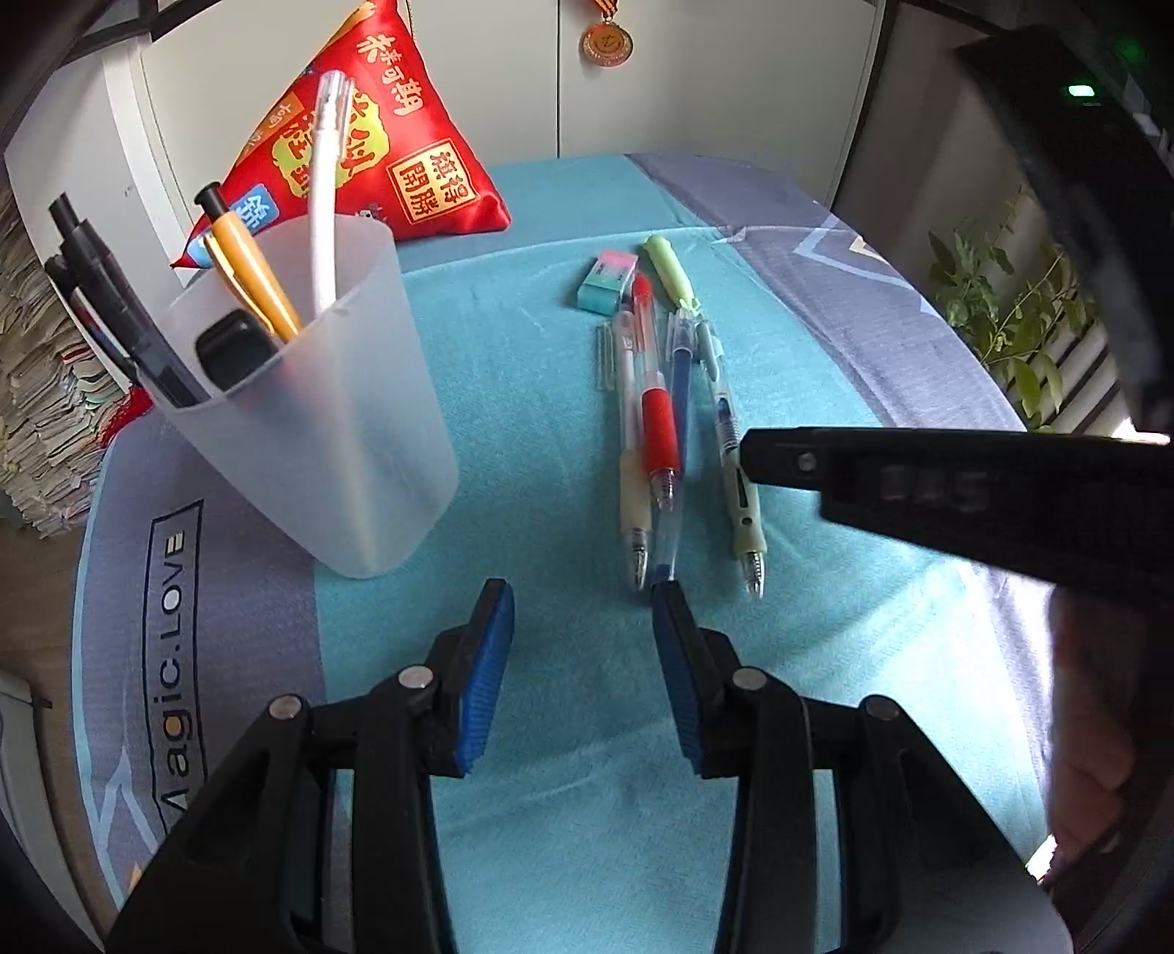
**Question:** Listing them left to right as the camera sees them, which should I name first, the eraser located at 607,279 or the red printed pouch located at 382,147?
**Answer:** the red printed pouch

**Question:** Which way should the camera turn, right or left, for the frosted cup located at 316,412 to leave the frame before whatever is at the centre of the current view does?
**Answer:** right

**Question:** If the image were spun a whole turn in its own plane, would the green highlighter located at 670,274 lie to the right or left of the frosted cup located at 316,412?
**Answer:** right

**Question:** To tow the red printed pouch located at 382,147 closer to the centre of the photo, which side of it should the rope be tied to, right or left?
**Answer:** right

